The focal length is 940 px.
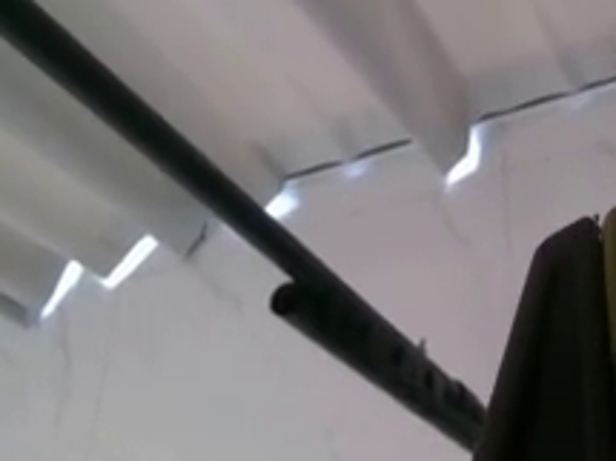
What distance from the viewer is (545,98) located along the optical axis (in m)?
1.527

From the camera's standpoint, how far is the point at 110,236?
6.129 feet

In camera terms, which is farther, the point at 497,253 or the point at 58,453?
the point at 58,453

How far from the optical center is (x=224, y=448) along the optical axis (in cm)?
155.5

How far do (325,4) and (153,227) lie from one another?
624 mm

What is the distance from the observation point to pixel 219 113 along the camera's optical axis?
1.632 m

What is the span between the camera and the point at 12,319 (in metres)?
1.978

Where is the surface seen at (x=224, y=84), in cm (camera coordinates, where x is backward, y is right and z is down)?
(-157.8, -12.1, -23.5)

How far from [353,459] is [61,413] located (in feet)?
2.093

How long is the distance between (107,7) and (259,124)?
323 millimetres

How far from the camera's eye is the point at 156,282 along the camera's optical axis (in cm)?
183.4

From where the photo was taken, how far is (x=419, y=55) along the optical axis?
1456 millimetres

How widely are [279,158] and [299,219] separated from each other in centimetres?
11.4

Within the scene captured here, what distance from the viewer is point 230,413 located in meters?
1.584

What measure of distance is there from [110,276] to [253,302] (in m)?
0.364

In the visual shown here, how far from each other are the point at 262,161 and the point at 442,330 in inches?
19.59

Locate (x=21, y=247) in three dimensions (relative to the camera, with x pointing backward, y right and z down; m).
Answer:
(-1.884, -0.511, 0.035)

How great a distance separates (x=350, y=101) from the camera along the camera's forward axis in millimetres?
1583

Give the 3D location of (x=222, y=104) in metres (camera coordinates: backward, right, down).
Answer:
(-1.620, -0.129, -0.208)
